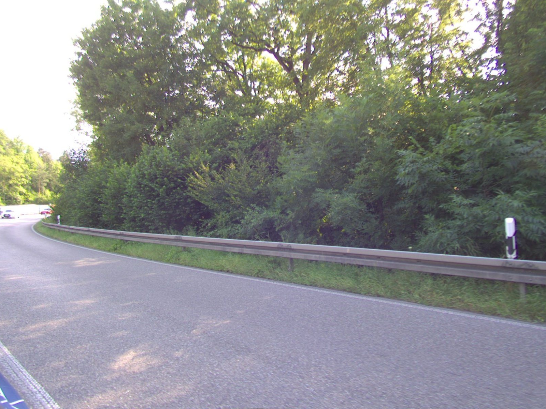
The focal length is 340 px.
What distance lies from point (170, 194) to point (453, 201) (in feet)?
34.7

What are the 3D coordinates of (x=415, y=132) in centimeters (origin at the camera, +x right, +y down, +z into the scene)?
(344, -169, 840)

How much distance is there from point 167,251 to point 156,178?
509 centimetres

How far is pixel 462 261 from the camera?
5244 mm

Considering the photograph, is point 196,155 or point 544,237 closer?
point 544,237

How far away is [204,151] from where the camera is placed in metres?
18.5

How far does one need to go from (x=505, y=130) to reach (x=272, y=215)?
19.5 ft

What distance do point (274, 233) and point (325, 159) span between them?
3451mm

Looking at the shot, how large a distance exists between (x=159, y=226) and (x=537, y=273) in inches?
512

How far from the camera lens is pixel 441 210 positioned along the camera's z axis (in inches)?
283

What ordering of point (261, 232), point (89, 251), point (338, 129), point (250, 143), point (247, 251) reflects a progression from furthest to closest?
1. point (250, 143)
2. point (89, 251)
3. point (261, 232)
4. point (338, 129)
5. point (247, 251)

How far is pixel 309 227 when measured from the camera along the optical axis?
10.2 meters

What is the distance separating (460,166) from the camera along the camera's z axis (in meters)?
7.35

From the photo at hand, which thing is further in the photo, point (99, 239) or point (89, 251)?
point (99, 239)

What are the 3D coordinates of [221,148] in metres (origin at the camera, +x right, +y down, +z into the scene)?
(-2.91, -3.06, 19.11)

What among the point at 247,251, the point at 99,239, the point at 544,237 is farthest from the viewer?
the point at 99,239

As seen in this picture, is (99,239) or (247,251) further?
(99,239)

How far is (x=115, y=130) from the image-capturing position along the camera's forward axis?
2272 cm

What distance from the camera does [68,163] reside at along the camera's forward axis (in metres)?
26.8

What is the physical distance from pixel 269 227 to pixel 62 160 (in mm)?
24239

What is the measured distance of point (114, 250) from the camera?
1255 centimetres

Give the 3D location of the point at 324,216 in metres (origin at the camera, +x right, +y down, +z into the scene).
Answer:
(1.54, 0.37, 10.32)

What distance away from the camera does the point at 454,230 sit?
6.31 meters
